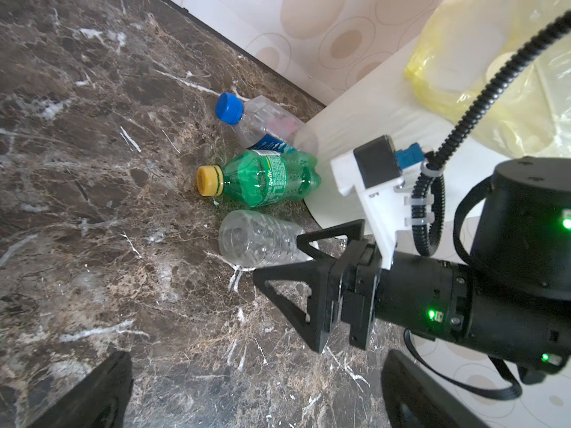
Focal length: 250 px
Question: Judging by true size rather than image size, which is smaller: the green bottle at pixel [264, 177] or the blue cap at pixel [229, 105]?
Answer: blue cap

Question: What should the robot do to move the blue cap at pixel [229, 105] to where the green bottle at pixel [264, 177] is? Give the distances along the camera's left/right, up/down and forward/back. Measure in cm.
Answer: right 4.0, down 7.9, back 1.1

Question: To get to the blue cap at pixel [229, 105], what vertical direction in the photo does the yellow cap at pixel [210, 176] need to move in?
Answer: up

